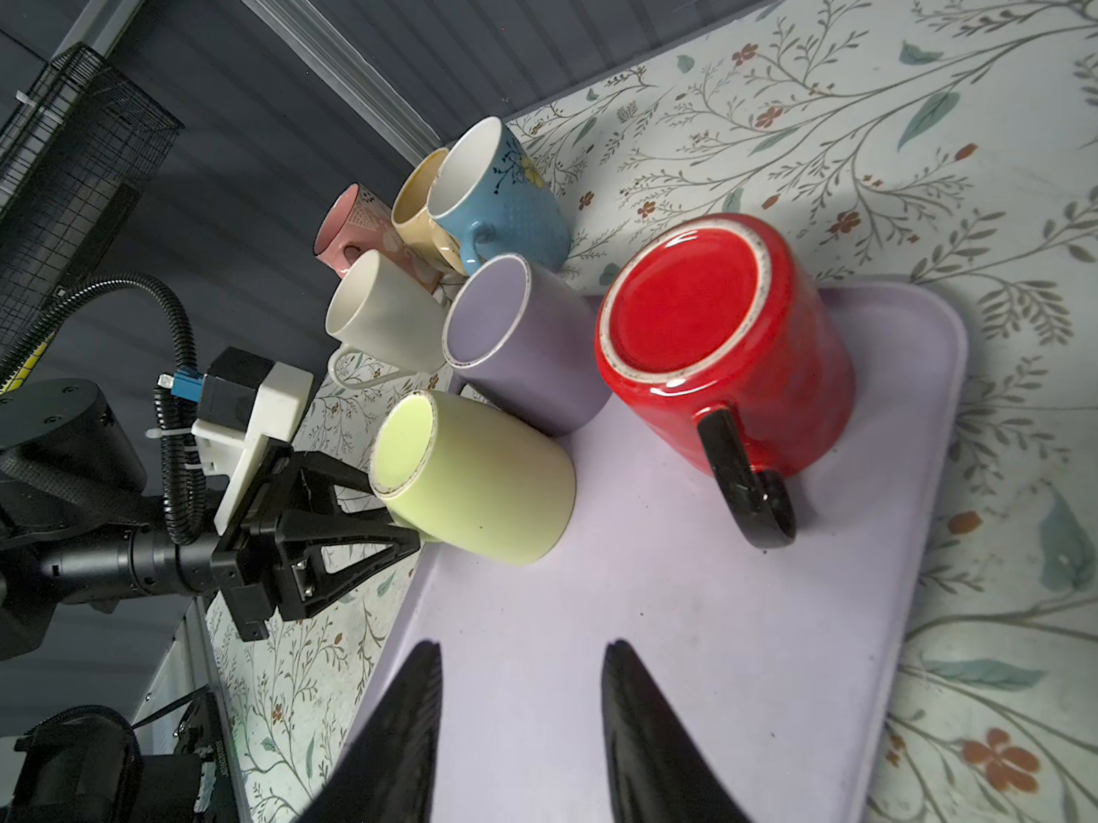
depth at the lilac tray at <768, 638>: 19 centimeters.
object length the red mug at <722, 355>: 11 centimeters.
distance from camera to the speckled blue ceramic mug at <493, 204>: 33 centimeters.
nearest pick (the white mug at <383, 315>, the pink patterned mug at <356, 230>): The white mug.
